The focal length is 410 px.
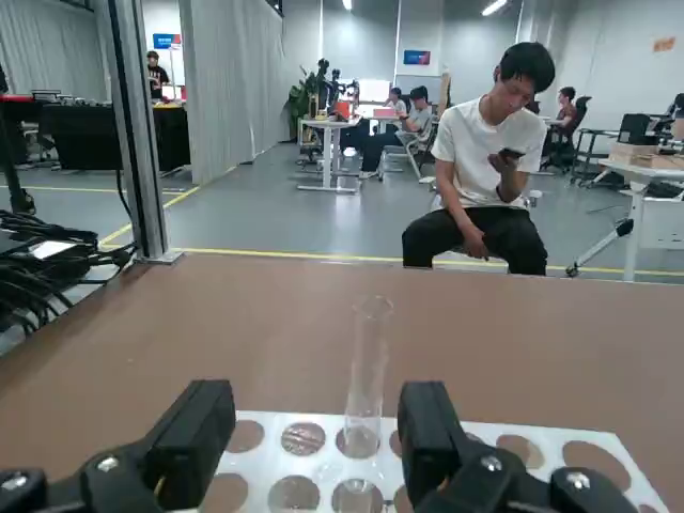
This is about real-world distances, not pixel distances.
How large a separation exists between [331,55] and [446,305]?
658.4 cm

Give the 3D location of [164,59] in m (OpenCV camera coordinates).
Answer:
(-2.573, -2.865, 5.820)

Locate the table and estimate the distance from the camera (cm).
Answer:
(214, 320), 50.8 cm

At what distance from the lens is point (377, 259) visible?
9.133ft

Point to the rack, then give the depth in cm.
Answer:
[535,454], 20.8 cm

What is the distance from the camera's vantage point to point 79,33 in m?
5.879

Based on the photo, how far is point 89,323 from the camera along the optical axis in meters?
0.490

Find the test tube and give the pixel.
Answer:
[366,363]

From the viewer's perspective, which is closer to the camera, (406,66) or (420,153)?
(420,153)

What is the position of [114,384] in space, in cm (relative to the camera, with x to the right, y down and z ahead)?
(-21.9, 11.7, 39.0)

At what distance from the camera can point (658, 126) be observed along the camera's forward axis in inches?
83.12

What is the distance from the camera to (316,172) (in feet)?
18.206

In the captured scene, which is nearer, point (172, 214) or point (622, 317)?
point (622, 317)

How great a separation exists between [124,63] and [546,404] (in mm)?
662

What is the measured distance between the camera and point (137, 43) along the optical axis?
0.564m

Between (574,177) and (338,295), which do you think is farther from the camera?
(574,177)

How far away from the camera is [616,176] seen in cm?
533.6

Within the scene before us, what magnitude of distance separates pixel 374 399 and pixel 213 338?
32.1cm

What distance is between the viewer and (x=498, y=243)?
157.5 centimetres

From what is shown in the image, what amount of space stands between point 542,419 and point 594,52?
22.348ft
